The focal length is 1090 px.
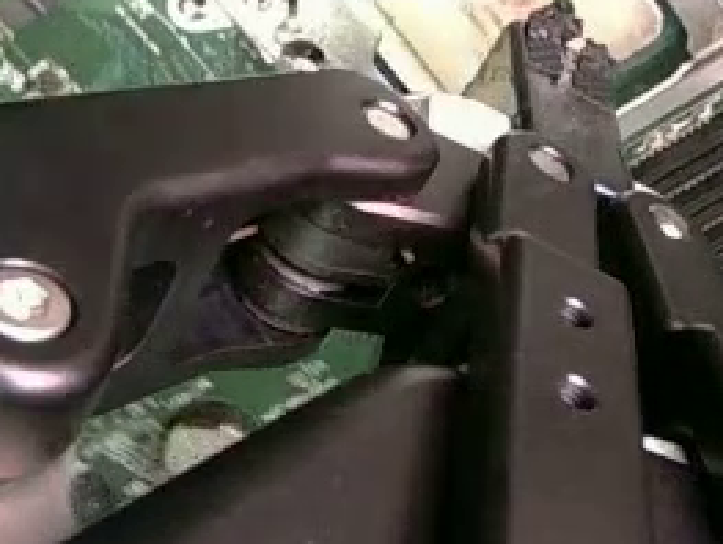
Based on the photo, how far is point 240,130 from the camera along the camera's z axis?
0.103 metres

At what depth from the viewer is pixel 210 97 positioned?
0.105 metres

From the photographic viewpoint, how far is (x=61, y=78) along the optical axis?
0.202 meters

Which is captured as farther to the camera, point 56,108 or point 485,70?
point 485,70

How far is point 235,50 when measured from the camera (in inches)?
7.71

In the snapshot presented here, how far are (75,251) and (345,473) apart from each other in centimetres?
2.5

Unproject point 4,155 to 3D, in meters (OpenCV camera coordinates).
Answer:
(-0.027, -0.009, 0.085)

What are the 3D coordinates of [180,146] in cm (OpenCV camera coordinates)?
(-1.6, -1.1, 9.6)

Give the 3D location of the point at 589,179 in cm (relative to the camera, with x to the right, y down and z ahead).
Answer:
(2.7, -1.1, 12.9)

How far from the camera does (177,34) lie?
0.195m

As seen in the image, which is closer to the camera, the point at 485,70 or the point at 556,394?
the point at 556,394

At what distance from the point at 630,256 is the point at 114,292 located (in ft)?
0.212

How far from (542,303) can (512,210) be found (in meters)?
0.019

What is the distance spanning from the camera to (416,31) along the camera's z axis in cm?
18.1

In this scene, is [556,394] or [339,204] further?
[339,204]

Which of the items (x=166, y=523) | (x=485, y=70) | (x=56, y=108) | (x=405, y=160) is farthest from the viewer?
(x=485, y=70)

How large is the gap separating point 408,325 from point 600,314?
1.05 inches

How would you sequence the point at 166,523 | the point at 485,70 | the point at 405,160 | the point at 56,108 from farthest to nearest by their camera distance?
the point at 485,70 → the point at 405,160 → the point at 56,108 → the point at 166,523

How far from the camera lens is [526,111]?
0.142 meters

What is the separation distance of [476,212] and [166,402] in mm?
142

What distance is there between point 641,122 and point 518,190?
0.088 m

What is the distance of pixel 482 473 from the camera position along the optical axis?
7.6 centimetres

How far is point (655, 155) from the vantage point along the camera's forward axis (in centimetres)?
19.8
